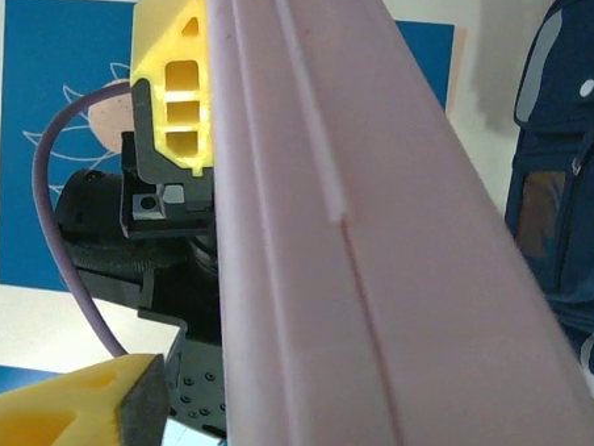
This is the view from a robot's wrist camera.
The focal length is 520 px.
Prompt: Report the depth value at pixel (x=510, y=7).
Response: approximately 65.5 cm

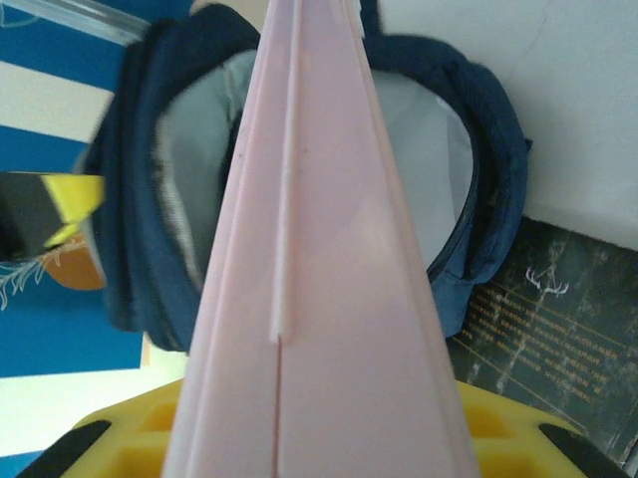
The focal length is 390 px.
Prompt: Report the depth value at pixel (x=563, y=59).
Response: approximately 27.0 cm

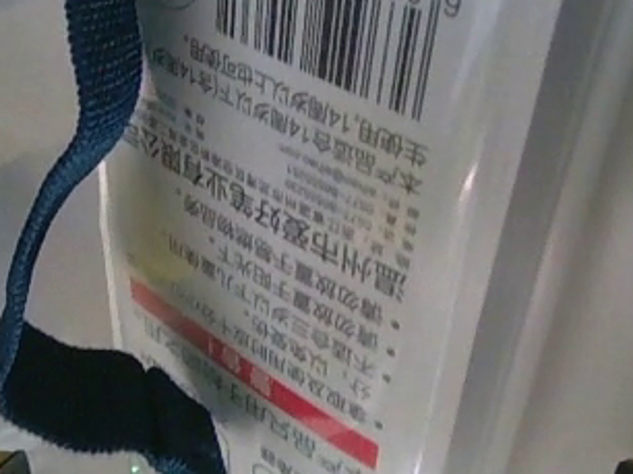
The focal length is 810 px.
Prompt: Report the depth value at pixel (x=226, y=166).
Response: approximately 11.3 cm

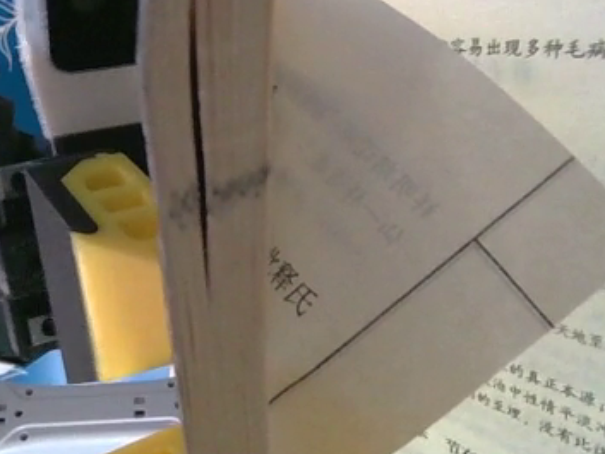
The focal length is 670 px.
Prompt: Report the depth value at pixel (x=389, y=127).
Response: approximately 7.7 cm

